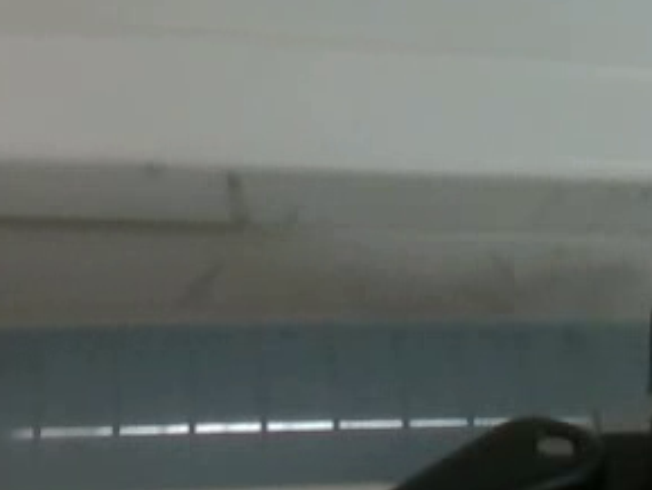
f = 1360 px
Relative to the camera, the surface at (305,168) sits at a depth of 19.5 cm.
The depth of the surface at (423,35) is 20.8 cm.
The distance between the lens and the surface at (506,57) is 21.0 cm.
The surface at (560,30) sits 21.4 cm from the camera.
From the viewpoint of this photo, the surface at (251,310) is 22.3 cm away.
